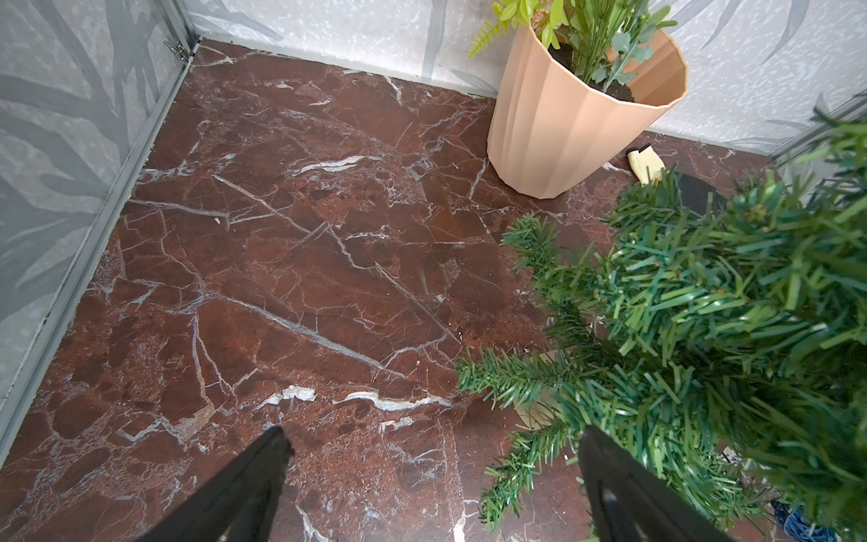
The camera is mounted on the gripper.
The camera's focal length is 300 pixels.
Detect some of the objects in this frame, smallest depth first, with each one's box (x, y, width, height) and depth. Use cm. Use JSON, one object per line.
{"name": "green potted plant", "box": [470, 0, 217, 198], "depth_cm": 34.0}
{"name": "beige plant pot", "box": [488, 27, 200, 172], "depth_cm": 35.2}
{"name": "cream and black object", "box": [627, 146, 39, 39], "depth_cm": 52.5}

